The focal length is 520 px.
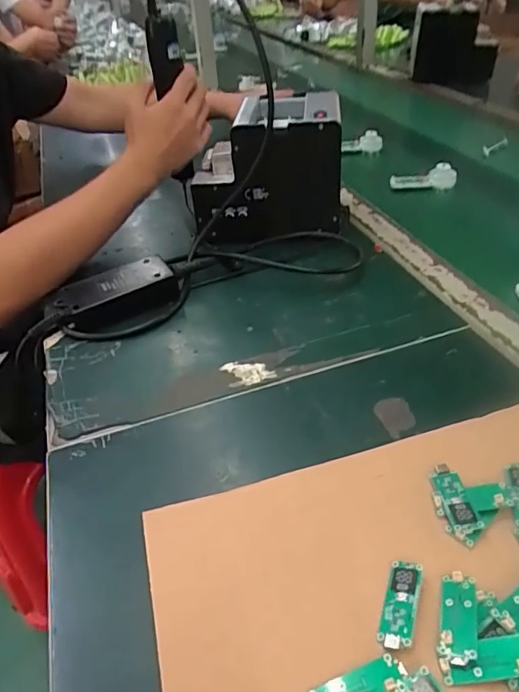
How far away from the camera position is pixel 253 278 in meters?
0.602

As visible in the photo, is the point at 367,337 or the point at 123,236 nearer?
the point at 367,337

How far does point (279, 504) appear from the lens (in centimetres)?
36.6

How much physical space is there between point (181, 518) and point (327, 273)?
0.322 m

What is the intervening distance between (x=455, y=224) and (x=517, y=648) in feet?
2.820

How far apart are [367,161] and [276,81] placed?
0.591 meters

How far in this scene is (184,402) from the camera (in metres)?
0.451

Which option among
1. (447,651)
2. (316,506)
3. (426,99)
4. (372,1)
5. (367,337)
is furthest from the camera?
(372,1)

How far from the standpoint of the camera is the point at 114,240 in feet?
2.156

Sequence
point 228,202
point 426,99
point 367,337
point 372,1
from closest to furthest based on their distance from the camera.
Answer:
point 367,337 → point 228,202 → point 426,99 → point 372,1

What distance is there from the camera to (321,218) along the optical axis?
24.98 inches

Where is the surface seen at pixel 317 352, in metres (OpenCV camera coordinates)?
(0.055, 0.006, 0.489)

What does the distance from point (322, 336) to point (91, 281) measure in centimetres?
24.8

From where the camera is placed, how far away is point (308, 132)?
57.1cm

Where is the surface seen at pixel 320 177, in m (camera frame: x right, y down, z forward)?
(0.072, -0.199, 0.613)

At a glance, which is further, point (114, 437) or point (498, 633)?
point (114, 437)

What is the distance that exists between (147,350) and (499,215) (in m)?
0.771

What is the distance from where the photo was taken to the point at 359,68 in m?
1.411

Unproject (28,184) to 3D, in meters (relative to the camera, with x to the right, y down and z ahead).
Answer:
(-0.480, -0.336, 1.079)

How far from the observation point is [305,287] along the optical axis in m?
0.567

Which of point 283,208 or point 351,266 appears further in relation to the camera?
point 283,208

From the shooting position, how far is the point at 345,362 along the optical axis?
0.477m

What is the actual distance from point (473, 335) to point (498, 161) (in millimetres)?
567
